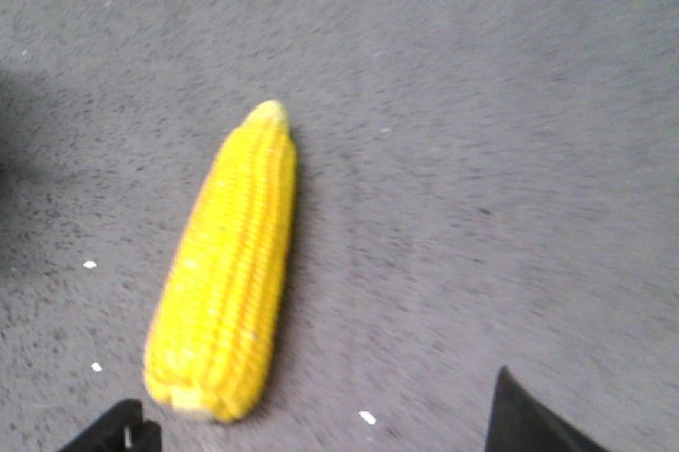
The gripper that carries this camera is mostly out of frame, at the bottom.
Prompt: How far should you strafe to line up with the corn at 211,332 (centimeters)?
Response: 4.2 left

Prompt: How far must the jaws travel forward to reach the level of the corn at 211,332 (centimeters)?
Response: 11.5

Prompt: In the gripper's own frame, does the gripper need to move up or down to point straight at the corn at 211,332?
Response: down

